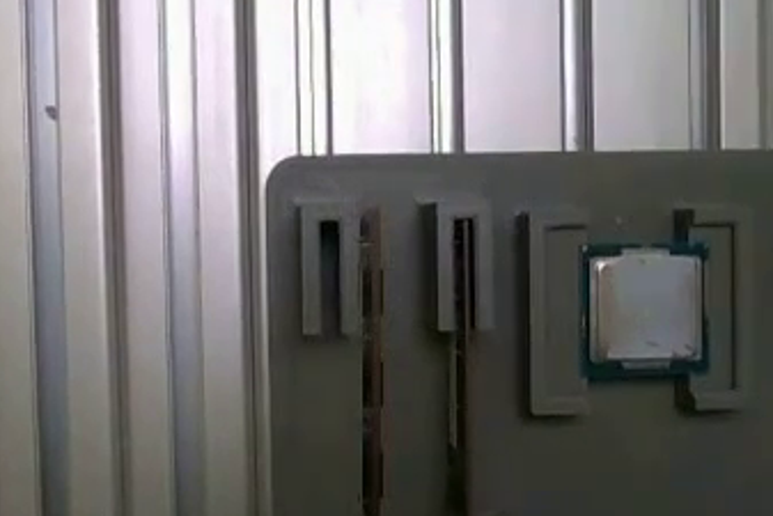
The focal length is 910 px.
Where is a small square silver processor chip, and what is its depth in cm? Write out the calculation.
Pixel: (647, 299)
Edge pixels: (645, 248), (645, 368)
Size in pixels = 368 - 248 = 120 px
Real size ≈ 3.3 cm
Distance = focal length * real size / size in pixels = 910 * 3.3 / 120 = 25.0 cm
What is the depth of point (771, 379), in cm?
26.5
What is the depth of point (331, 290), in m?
0.256
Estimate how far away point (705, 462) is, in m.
0.265
